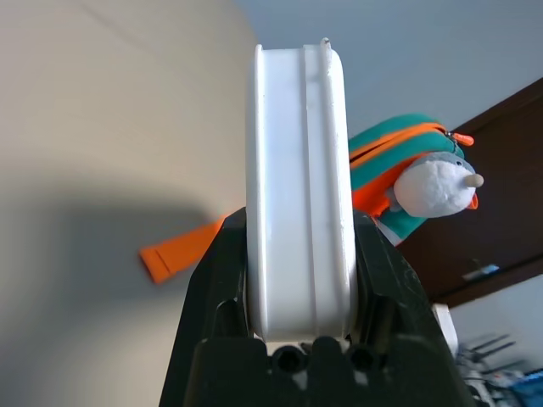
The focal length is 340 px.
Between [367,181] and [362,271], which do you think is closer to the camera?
[362,271]

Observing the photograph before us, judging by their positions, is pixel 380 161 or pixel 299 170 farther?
pixel 380 161

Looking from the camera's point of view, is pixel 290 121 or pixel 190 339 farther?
pixel 290 121

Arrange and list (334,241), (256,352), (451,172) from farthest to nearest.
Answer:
(451,172) → (334,241) → (256,352)

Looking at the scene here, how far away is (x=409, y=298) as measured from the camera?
0.073m

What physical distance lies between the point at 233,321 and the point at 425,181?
13.77 inches

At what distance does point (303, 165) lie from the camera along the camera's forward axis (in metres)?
0.091

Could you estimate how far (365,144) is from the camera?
0.416 meters

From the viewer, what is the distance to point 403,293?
75 millimetres

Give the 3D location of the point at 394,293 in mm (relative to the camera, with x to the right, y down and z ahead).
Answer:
(28, 20, 75)

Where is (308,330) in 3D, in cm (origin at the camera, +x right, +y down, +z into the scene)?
(0.9, 3.2, 8.5)

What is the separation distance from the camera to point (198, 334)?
0.224ft

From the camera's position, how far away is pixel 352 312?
0.275ft

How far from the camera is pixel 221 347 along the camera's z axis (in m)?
0.063

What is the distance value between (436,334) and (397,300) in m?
0.010

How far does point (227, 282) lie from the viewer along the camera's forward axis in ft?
0.265

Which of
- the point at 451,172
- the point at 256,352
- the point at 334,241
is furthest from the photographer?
the point at 451,172

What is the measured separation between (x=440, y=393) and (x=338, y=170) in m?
0.055

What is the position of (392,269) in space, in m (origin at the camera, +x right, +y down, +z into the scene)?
(0.030, 0.016, 0.083)

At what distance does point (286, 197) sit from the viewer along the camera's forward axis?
3.51 inches

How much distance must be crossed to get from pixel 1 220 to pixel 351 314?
183 millimetres

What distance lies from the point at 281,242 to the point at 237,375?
36 millimetres
